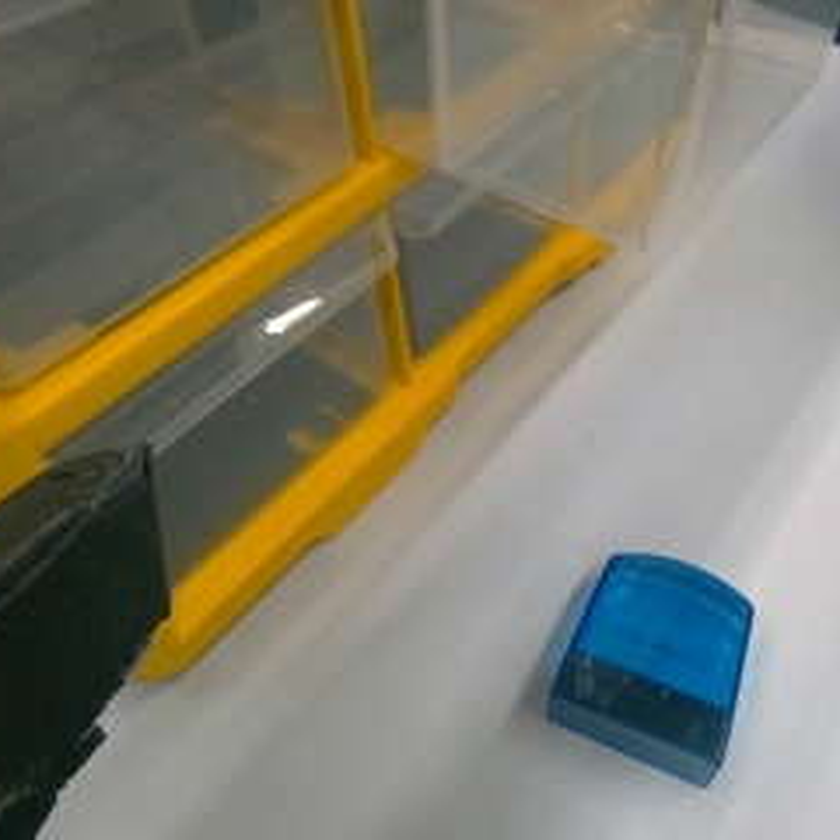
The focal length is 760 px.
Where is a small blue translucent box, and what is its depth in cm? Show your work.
Location: (645, 684)
Edges: (625, 749), (702, 573)
Span in pixels = √((702 - 625)² + (749 - 573)²) = 192 px
True span ≈ 6.0 cm
Depth = focal length × true span / span in pixels = 760 × 6.0 / 192 = 23.8 cm
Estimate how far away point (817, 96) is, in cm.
47.2
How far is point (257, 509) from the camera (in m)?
0.260
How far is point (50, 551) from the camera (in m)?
0.067
